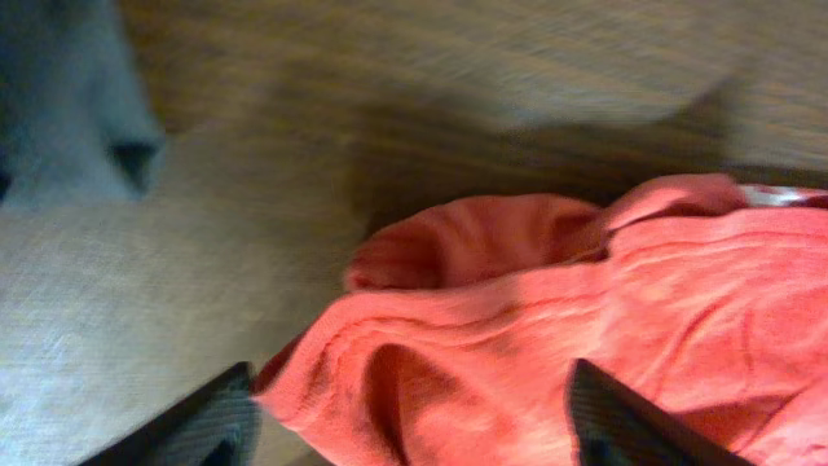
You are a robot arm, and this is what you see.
Are my finger tips less than 3.7 cm off from the wrinkled orange cloth near (665, 285)?
Answer: Nope
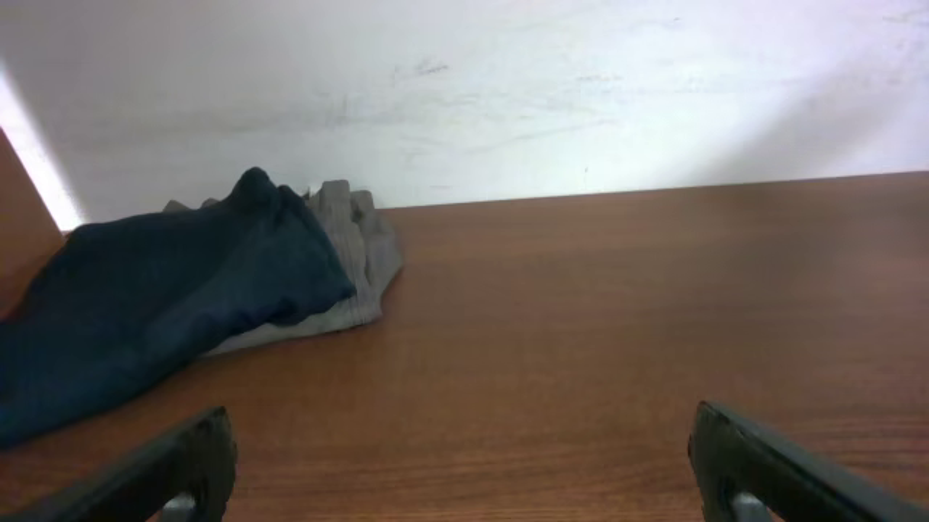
Are my finger tips less than 99 cm off from the grey garment near (363, 237)?
Answer: Yep
